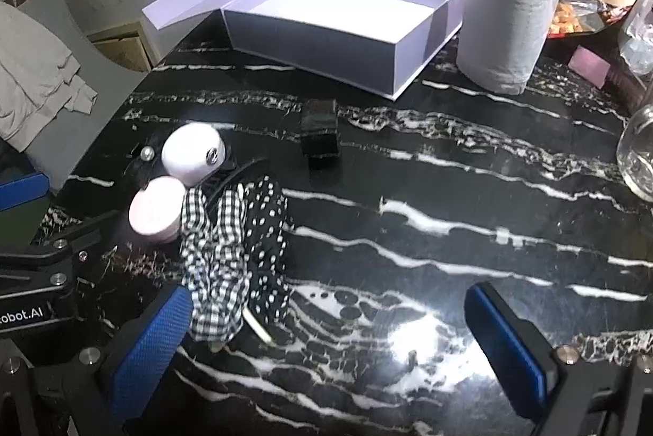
Operator: If you spun the picture half a turn, which of the scrunchies or the small black block at <318, 132> would sit lower in the frame?
Robot: the small black block
Operator: Suppose the image is mirrored top-to-bottom; is the small black block at <318, 132> then positioned higher in it than the scrunchies?
Robot: no
